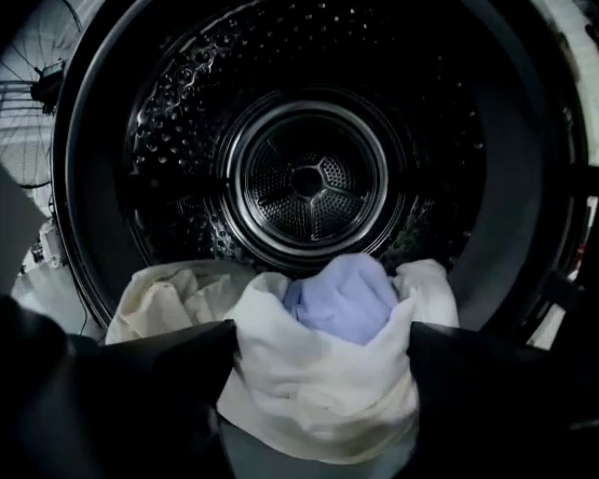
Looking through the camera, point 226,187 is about 500 mm away.
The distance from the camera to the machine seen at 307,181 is 506 mm.
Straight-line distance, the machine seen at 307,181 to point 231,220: 272 mm.
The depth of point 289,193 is 524 mm.
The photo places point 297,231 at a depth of 543 mm.
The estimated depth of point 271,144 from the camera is 483 mm.
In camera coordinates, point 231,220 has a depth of 519 mm.
